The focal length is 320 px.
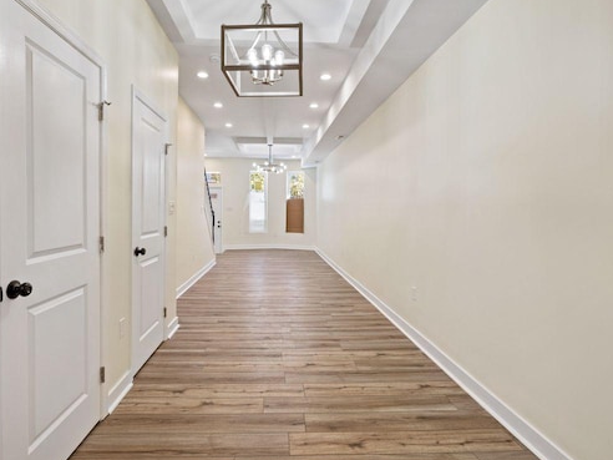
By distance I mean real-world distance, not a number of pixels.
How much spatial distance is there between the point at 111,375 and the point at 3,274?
113 centimetres

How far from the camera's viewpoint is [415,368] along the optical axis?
106 inches

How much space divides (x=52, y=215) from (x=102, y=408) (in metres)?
1.21

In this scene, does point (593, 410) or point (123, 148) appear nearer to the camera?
point (593, 410)

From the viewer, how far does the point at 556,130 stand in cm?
169

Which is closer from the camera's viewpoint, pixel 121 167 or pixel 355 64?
pixel 121 167

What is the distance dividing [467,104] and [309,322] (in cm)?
262

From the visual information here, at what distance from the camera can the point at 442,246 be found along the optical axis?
279 centimetres

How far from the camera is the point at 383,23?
2716 millimetres

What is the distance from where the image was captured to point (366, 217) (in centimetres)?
502

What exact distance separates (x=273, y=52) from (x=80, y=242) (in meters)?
2.02

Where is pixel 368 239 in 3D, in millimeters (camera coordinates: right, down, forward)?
(912, 144, 4926)

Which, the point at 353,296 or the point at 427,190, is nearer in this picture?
the point at 427,190

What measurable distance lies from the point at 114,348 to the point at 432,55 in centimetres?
339

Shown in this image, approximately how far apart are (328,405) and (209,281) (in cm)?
401

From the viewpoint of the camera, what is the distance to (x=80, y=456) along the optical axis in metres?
1.60

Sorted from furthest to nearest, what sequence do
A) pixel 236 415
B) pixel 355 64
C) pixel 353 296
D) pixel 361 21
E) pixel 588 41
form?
pixel 353 296, pixel 355 64, pixel 361 21, pixel 236 415, pixel 588 41

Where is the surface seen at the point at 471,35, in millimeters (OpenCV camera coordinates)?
(1172, -1395, 2341)

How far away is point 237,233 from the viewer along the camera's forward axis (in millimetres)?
10197

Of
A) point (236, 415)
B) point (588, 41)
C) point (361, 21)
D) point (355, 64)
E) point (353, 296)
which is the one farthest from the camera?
point (353, 296)

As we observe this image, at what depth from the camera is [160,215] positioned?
2808 millimetres

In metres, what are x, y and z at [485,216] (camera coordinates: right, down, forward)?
(1.20, -0.10, 2.25)

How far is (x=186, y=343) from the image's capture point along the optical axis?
2.98 m
